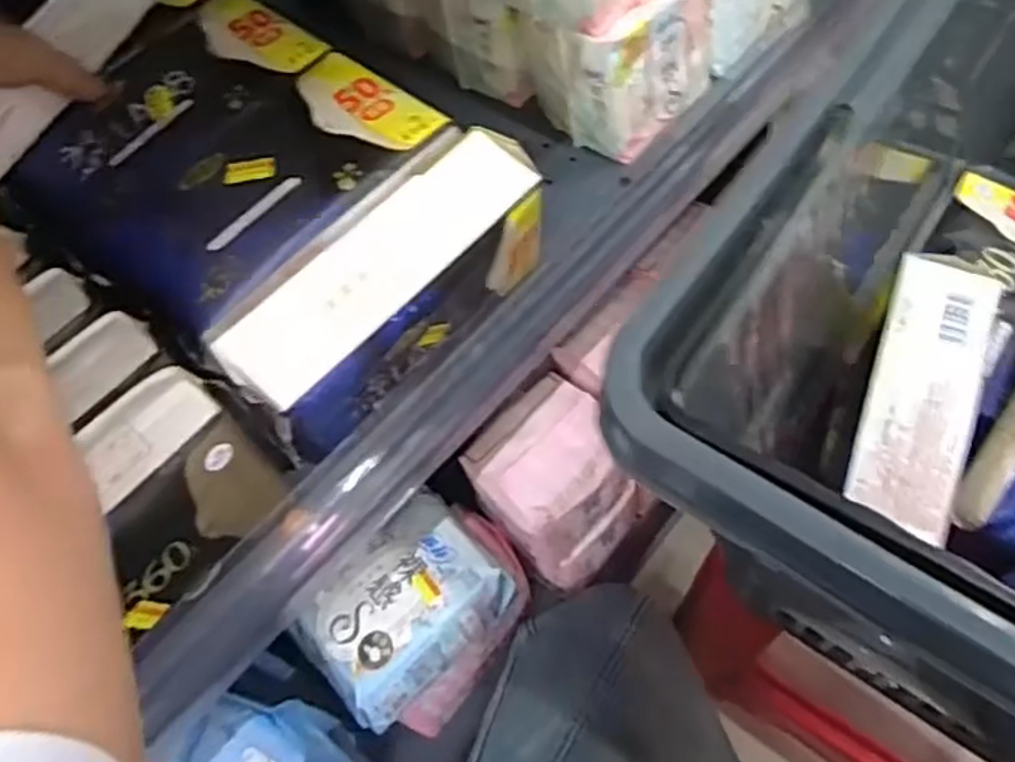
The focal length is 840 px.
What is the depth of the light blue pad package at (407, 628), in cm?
58.8
